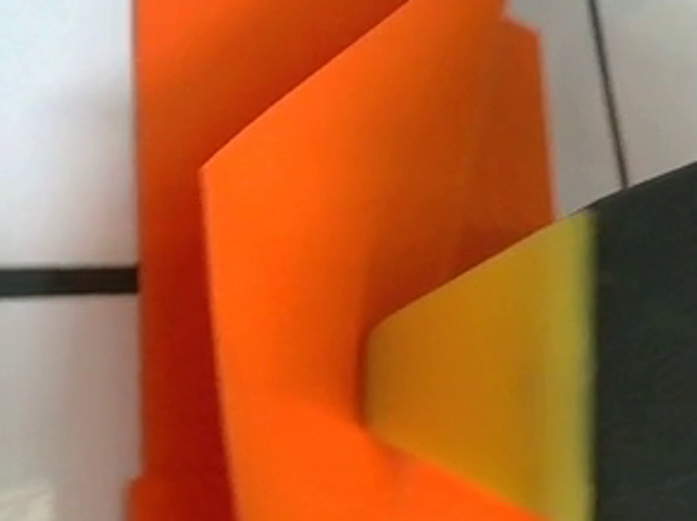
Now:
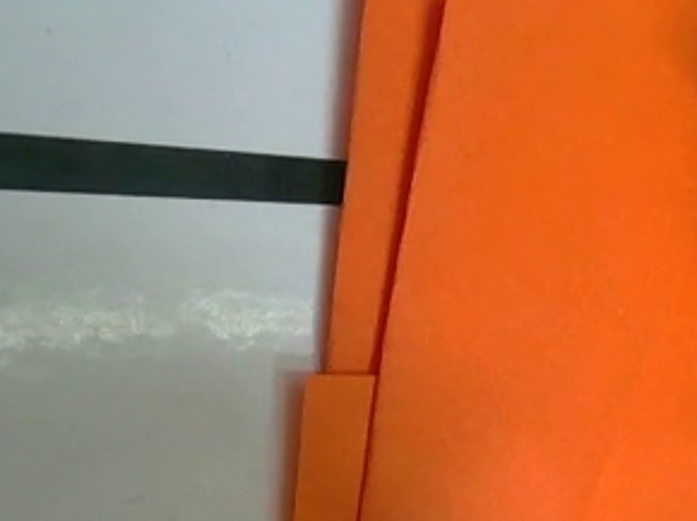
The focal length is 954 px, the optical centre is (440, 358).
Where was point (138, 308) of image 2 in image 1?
out of view
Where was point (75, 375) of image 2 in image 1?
out of view
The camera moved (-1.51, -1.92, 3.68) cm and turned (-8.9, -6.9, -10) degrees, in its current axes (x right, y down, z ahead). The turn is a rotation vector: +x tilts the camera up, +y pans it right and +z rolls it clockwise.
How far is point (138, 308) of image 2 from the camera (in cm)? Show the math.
Same point in image 1: out of view, so can't triangulate
Depth by eye: about 7.4 cm
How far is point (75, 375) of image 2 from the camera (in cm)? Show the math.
Same point in image 1: out of view, so can't triangulate
Depth by eye: about 7.1 cm
